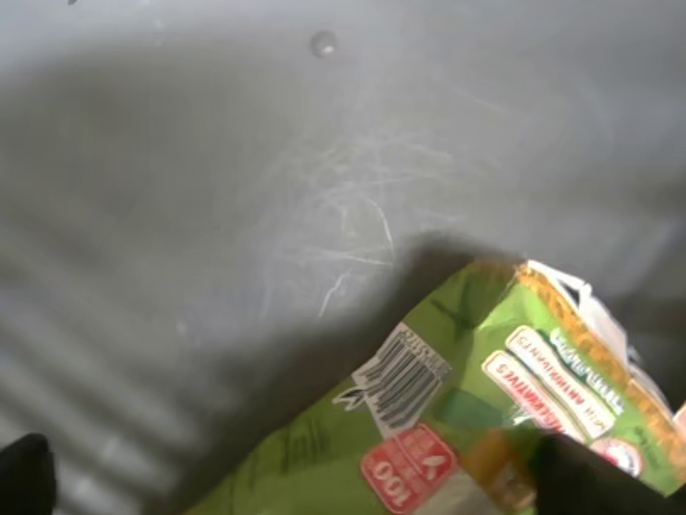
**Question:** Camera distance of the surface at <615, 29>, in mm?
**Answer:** The surface at <615, 29> is at a depth of 149 millimeters.

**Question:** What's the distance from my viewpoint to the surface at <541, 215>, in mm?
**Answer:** Relative to the camera, the surface at <541, 215> sits at a depth of 148 millimeters.

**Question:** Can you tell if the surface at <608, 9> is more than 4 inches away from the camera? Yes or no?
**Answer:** yes

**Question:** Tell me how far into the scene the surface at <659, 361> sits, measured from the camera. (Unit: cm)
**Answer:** From the viewpoint of this photo, the surface at <659, 361> is 15.0 centimeters away.

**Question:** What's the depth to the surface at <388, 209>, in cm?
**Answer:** From where the picture was taken, the surface at <388, 209> is about 14.5 centimeters away.

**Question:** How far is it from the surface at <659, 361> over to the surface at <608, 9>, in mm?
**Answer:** The distance separating the surface at <659, 361> and the surface at <608, 9> is roughly 92 millimeters.

